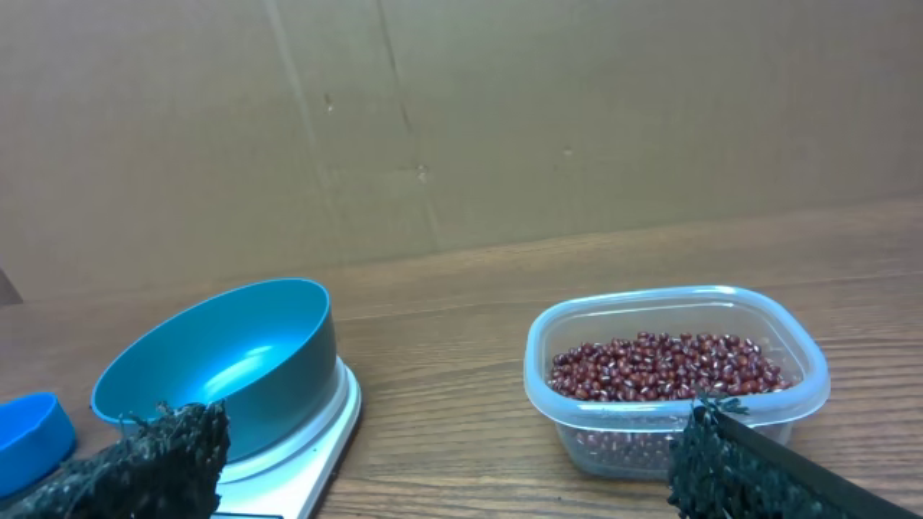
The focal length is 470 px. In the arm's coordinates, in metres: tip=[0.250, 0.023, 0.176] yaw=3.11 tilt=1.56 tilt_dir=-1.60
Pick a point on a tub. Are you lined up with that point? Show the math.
Tub: at (620, 444)
Where the gripper would land if lowered vertically: below the picture
Error right in the picture ≈ 0.062 m
Error up in the picture ≈ 0.120 m
Picture right, in the arm's axes = (cos(yaw), sin(yaw)) = (cos(3.11), sin(3.11)) = (-1.000, 0.032)
Picture up, in the arm's axes = (-sin(yaw), cos(yaw)) = (-0.032, -1.000)
Move = error right × picture right + error up × picture up = 0.062 × (-1.000, 0.032) + 0.120 × (-0.032, -1.000) = (-0.066, -0.118) m
Target = tip + move = (0.250, 0.023) + (-0.066, -0.118) = (0.184, -0.095) m
Distance to move = √((-0.066)² + (-0.118)²) = 0.135 m
Lined up (within 0.02 m)? 0.135 ≥ 0.02, so no
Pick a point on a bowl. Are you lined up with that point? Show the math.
Bowl: at (217, 366)
Where the gripper would land if lowered vertically: below the picture
Error right in the picture ≈ -0.244 m
Error up in the picture ≈ 0.254 m
Picture right, in the arm's axes = (cos(yaw), sin(yaw)) = (cos(3.11), sin(3.11)) = (-1.000, 0.032)
Picture up, in the arm's axes = (-sin(yaw), cos(yaw)) = (-0.032, -1.000)
Move = error right × picture right + error up × picture up = -0.244 × (-1.000, 0.032) + 0.254 × (-0.032, -1.000) = (0.236, -0.262) m
Target = tip + move = (0.250, 0.023) + (0.236, -0.262) = (0.486, -0.239) m
Distance to move = √(0.236² + (-0.262)²) = 0.353 m
Lined up (within 0.02 m)? 0.353 ≥ 0.02, so no
